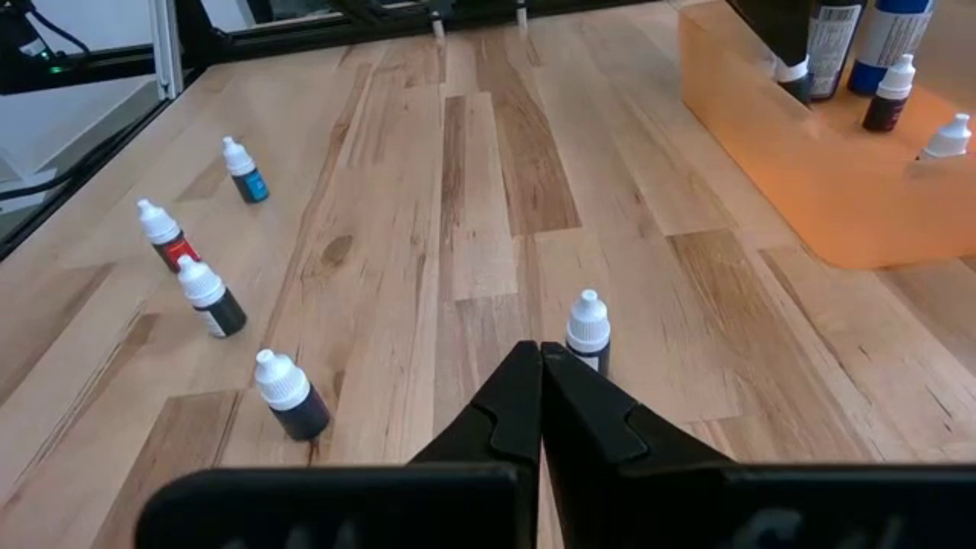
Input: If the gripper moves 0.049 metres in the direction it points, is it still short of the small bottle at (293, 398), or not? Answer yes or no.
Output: Yes.
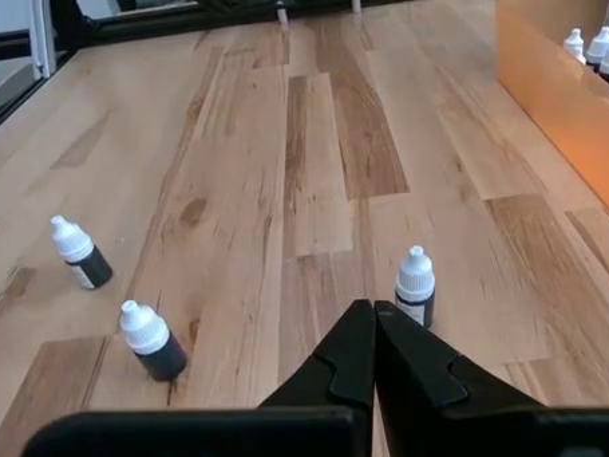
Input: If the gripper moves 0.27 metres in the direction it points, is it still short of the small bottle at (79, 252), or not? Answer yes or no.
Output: No.
